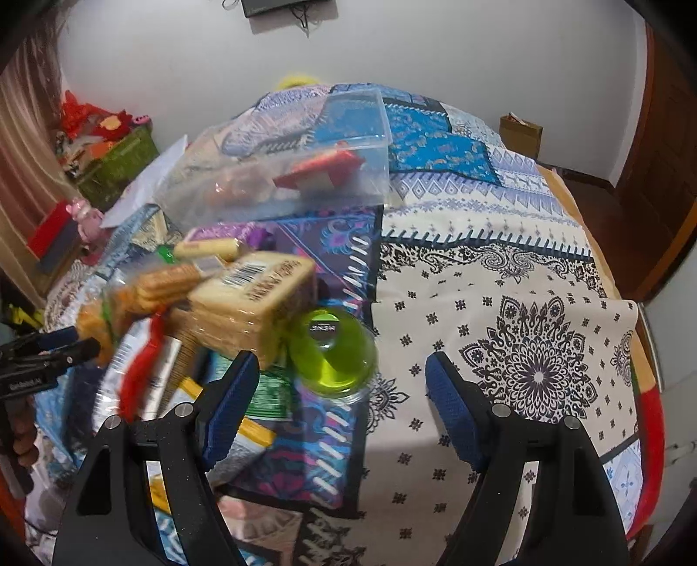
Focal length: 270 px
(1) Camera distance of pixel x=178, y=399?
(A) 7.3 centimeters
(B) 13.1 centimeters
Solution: B
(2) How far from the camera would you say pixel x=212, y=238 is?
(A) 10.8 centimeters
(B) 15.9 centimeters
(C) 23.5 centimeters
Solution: C
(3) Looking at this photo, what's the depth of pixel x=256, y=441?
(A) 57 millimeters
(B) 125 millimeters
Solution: B
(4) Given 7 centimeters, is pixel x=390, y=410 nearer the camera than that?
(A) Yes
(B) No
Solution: B
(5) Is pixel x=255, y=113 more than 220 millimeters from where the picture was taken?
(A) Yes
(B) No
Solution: A
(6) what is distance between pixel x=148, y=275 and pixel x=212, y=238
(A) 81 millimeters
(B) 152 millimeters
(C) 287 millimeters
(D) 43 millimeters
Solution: A
